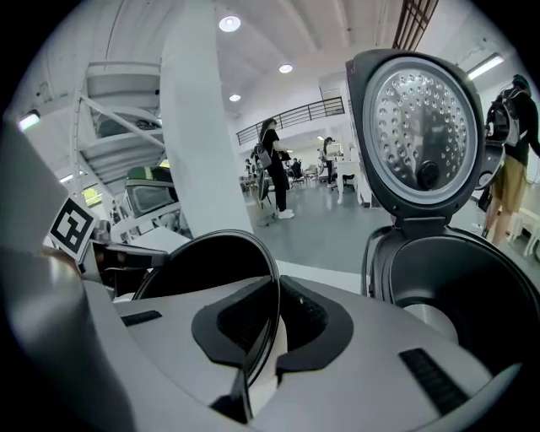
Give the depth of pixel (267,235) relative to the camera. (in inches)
around 69.7 inches
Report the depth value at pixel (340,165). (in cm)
around 196.6 centimetres
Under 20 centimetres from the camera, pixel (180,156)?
no
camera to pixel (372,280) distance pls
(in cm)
around 11.4 centimetres
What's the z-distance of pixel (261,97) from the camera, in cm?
around 464.6 centimetres
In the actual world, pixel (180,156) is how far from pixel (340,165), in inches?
around 87.5 inches
